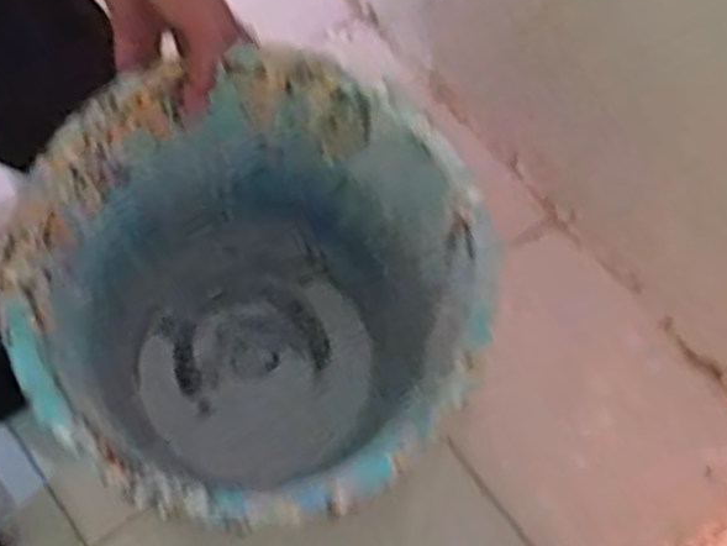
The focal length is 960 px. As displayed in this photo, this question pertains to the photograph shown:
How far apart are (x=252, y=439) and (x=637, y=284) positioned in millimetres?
376

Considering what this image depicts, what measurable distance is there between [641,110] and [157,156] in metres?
0.373

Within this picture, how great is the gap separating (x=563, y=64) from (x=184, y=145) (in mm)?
324

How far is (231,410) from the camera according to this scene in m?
0.839

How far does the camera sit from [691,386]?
0.873 metres

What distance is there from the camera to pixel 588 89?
77.9cm

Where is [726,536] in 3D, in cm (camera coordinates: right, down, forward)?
(29.7, 21.6, 80.5)

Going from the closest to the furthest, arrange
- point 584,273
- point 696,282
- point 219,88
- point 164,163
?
1. point 219,88
2. point 164,163
3. point 696,282
4. point 584,273

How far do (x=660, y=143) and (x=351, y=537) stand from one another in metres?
0.414

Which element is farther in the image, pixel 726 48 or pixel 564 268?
pixel 564 268

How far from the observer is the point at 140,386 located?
834mm

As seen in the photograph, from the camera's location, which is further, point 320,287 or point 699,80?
point 320,287

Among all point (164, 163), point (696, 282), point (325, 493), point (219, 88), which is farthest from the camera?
point (696, 282)

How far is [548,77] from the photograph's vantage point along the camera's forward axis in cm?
80.0

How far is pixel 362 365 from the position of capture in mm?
834

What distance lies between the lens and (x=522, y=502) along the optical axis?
82.7cm

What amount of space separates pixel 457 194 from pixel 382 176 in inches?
3.50

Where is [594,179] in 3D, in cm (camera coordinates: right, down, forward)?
(20.1, -8.2, 84.4)

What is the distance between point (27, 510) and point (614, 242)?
0.569m

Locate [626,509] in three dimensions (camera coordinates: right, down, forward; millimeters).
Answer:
(224, 202, 835)

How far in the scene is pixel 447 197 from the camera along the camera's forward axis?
58.6cm

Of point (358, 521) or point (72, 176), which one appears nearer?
point (72, 176)

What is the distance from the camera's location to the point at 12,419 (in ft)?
2.727
